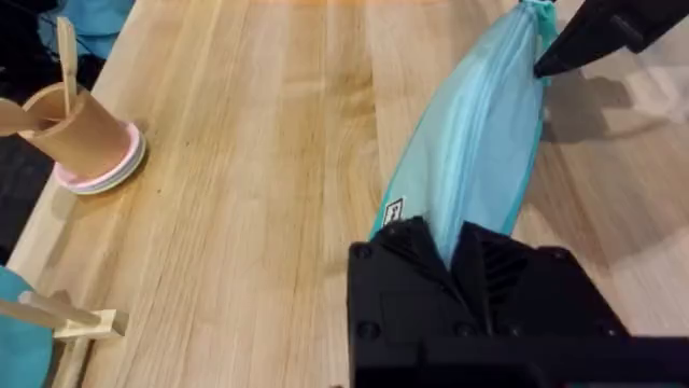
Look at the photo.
[request] How far from the camera would you say the brown paper cup @ [87, 134] is?
A. 9.5 cm
B. 31.3 cm
C. 56.8 cm
D. 17.2 cm
[reply] B
[request] How much distance lies between the brown paper cup @ [87, 134] and the spot at [634, 22], point to point?
A. 26.2 cm
B. 37.5 cm
[reply] B
[request] What's the depth to the spot at [655, 309]?
A. 11.4 cm
B. 22.6 cm
[reply] B
[request] I'd like the distance from the camera to the spot at [62, 46].
A. 13.5 cm
B. 62.5 cm
C. 29.0 cm
[reply] C
[request] Is the spot at [155, 75] more distant from the camera than 20 cm?
A. No
B. Yes
[reply] B
[request] From this vantage point, how far off is the spot at [280, 97]?
A. 18.5 cm
B. 4.4 cm
C. 9.0 cm
D. 38.0 cm
[reply] D
[request] If you stretched a string from the spot at [155, 75] straight to the spot at [280, 97], how long would it be?
A. 16.1 cm
B. 28.9 cm
[reply] A
[request] How far does the camera sit from the spot at [634, 22]?
A. 4.4 cm
B. 9.5 cm
C. 20.6 cm
[reply] C
